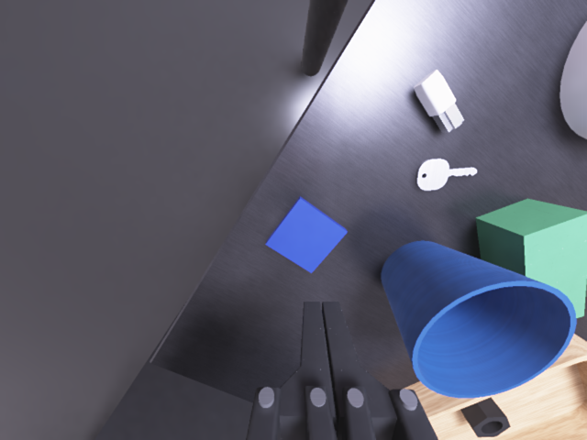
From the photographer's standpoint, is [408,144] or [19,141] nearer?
[408,144]

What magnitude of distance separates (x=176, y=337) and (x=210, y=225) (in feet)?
3.243

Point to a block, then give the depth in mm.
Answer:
[539,245], 141 mm

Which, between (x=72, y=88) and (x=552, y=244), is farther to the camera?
(x=72, y=88)

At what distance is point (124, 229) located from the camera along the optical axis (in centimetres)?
113.3

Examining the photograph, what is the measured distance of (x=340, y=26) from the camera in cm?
85.3

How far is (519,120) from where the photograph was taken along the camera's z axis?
0.149 meters

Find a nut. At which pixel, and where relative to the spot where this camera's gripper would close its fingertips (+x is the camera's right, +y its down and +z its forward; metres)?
[484,415], offset (0.203, 0.177, 0.131)

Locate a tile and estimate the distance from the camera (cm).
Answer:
(305,235), 16.8 cm

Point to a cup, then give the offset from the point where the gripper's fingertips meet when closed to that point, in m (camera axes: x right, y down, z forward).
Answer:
(477, 328), offset (0.129, 0.039, 0.058)

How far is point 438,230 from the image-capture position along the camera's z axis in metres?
0.178

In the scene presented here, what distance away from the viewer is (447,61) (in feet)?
0.447

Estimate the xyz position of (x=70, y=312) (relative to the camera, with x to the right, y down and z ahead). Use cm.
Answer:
(-142.8, 58.9, 131.3)

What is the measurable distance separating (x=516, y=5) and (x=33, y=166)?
167.9cm

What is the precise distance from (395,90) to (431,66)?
1.02 inches

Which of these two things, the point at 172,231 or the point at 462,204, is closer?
the point at 462,204

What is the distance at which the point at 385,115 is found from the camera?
0.147 metres

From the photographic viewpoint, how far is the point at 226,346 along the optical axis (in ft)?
0.715

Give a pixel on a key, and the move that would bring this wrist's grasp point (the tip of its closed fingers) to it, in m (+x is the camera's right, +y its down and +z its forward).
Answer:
(437, 173), offset (0.097, -0.081, 0.056)

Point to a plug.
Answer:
(438, 101)

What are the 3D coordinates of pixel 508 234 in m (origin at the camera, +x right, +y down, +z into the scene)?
(0.156, 0.010, 0.149)

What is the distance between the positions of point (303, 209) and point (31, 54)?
148.1 centimetres

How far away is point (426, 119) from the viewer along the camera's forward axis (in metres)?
0.148
